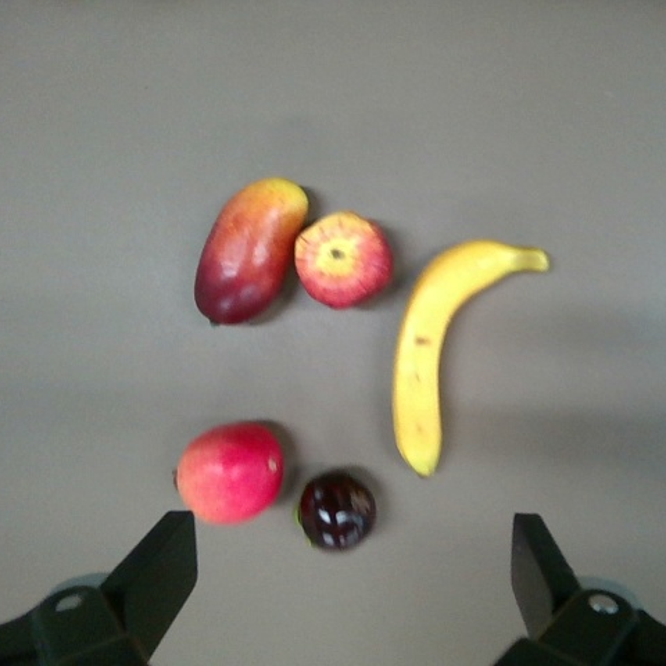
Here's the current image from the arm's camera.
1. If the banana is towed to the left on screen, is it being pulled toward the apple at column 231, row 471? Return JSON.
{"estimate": "yes"}
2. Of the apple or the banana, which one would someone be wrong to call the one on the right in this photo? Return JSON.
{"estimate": "the apple"}
